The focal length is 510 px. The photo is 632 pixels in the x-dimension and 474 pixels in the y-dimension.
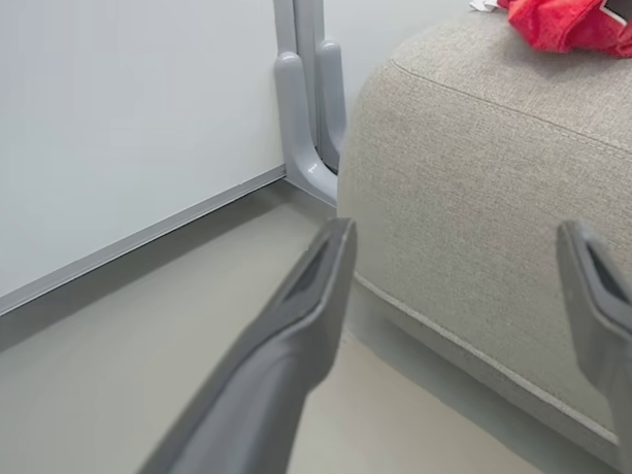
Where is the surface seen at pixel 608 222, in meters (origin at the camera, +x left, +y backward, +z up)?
(-0.188, -0.289, 0.010)

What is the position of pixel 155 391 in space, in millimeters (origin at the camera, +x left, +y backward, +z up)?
(164, -569, -162)

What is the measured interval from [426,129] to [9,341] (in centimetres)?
53.2

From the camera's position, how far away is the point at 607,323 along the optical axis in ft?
0.24

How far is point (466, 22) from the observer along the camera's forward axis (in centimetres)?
43.5

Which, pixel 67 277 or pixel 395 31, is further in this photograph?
pixel 395 31

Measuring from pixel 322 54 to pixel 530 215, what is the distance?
0.47 metres

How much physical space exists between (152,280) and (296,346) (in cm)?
65.7

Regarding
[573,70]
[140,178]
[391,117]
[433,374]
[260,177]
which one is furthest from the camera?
[260,177]

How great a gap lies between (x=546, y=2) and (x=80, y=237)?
538mm

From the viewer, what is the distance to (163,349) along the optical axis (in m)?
0.61

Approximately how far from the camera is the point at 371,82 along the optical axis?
0.44 m

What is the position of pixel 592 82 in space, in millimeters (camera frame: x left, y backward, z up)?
(-197, -325, 113)

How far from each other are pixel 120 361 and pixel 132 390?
0.149 feet

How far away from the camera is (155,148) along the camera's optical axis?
0.63 m

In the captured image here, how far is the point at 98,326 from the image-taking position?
64.7 cm

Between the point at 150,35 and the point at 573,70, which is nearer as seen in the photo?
the point at 573,70

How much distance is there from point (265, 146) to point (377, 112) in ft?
1.08

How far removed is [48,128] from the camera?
1.811ft

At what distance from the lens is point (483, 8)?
1.490 feet

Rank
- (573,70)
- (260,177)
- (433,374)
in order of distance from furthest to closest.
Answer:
(260,177), (433,374), (573,70)

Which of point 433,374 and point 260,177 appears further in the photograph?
point 260,177

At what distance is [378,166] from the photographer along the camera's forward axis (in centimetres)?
43.1
